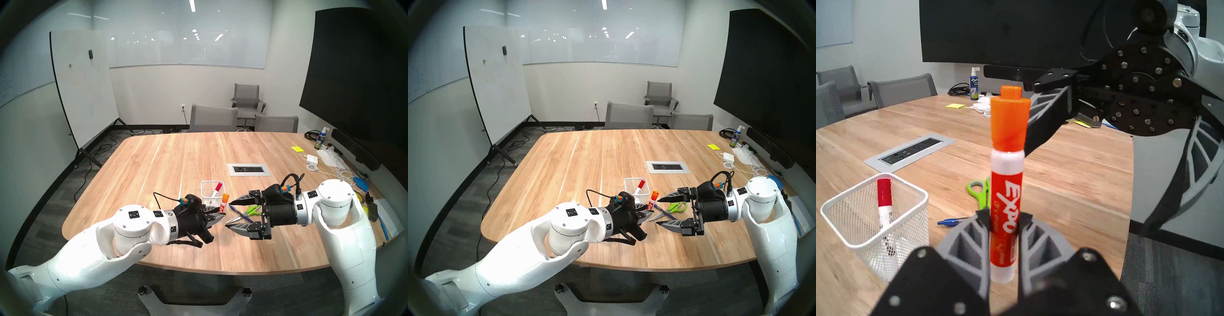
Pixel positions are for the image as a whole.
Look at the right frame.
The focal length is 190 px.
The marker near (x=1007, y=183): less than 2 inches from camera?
no
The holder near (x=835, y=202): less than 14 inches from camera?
yes
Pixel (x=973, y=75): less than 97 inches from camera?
yes
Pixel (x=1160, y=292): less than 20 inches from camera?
no
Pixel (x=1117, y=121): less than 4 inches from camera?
no
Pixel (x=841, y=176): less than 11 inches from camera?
no
